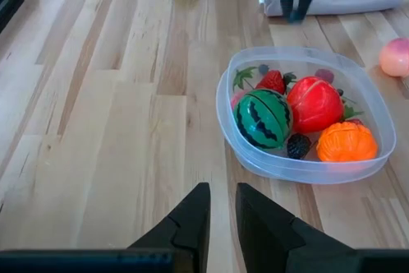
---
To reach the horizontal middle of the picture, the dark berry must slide left.
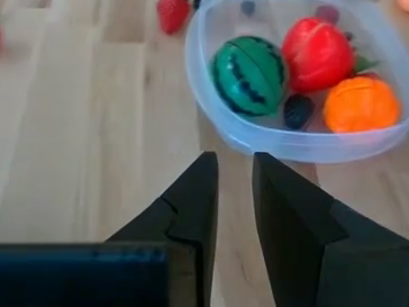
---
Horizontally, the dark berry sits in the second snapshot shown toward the right.
